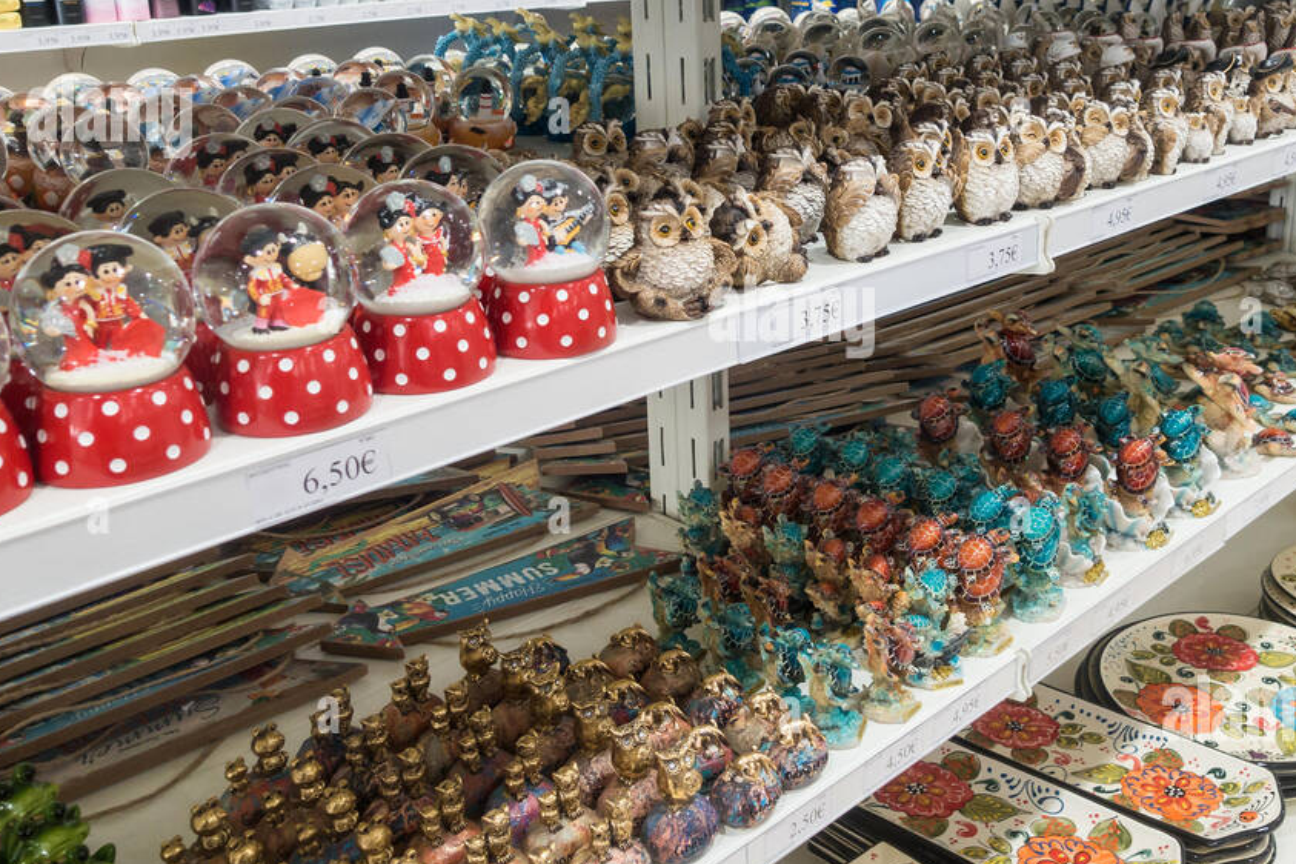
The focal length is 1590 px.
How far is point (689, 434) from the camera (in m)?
0.99
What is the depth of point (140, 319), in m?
0.55
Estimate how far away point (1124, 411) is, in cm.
102.4
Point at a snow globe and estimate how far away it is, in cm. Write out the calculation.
Location: (109, 360)
Opposite edges: (86, 231), (129, 480)
Size in the image = sqrt((129 - 86)^2 + (480 - 231)^2) = 253 px
Physical size: about 8.6 cm
Depth = focal length * physical size / size in the image = 1590 * 8.6 / 253 = 54.0 cm
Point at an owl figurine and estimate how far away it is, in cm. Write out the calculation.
Location: (672, 260)
Opposite edges: (666, 191), (678, 320)
Size in the image = sqrt((678 - 666)^2 + (320 - 191)^2) = 130 px
Physical size: about 5.7 cm
Depth = focal length * physical size / size in the image = 1590 * 5.7 / 130 = 69.7 cm
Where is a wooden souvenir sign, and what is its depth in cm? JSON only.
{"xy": [129, 749], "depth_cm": 79.2}
